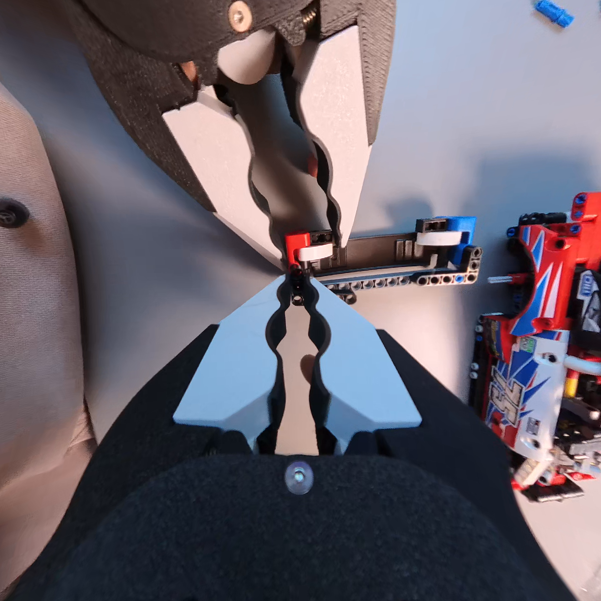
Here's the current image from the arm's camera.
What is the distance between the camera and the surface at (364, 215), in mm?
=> 176 mm
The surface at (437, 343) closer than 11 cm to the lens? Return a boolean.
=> false
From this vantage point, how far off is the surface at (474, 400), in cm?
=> 21.1 cm
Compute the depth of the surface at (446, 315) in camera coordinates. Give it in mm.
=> 198 mm
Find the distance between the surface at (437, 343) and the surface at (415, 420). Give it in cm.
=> 16.0 cm
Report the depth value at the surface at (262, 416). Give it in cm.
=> 6.9 cm
